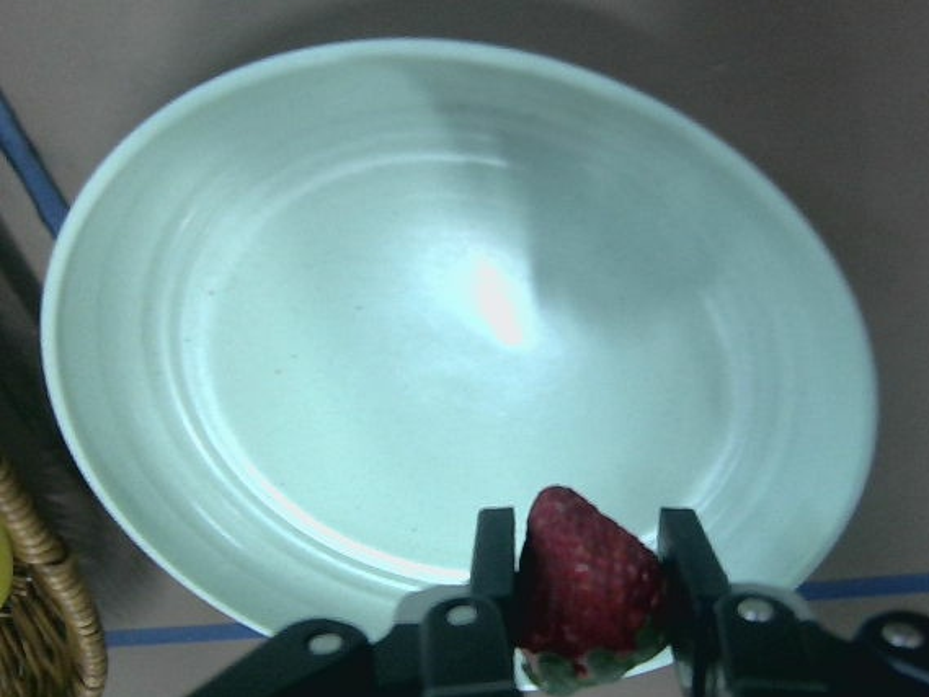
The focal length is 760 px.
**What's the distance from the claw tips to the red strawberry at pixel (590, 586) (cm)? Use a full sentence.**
The gap between the jaw tips and the red strawberry at pixel (590, 586) is about 2.5 cm.

